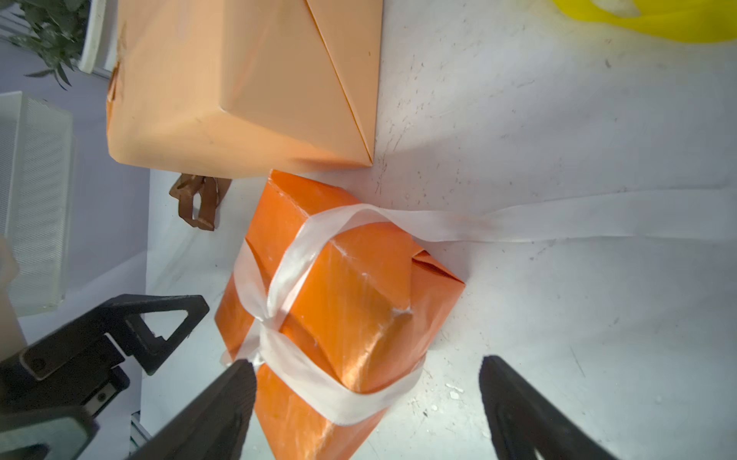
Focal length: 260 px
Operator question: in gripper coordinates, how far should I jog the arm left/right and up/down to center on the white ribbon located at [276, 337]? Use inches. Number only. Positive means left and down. (2.0, 1.1)
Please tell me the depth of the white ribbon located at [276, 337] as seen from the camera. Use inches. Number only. 5.7
